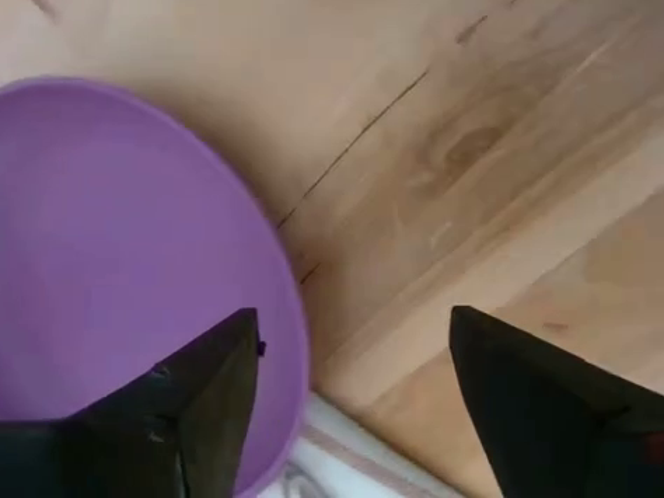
Would the hand remain short of the purple plate at column 101, row 244 following a 0.05 meters forward move along its axis? Write 1 for yes and 0 for no. -> 1
side-to-side offset of the purple plate at column 101, row 244 from fingertips
Answer in m. Tell me briefly. -> Around 0.112 meters left.
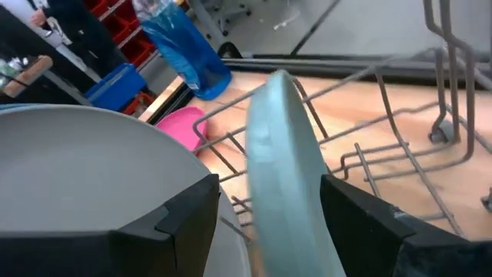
side-to-side offset of the matte pale plate at column 94, row 168 from fingertips
Answer in m. Tell me briefly. -> Around 0.140 meters left.
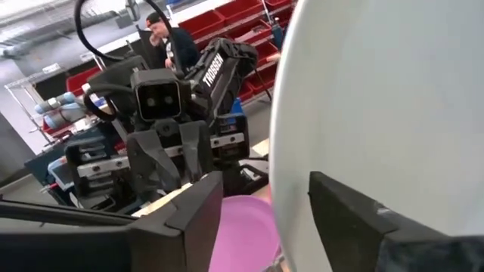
side-to-side offset of the purple plate at column 246, row 248 from fingertips
Answer in m. Tell me briefly. -> Around 0.006 meters left.
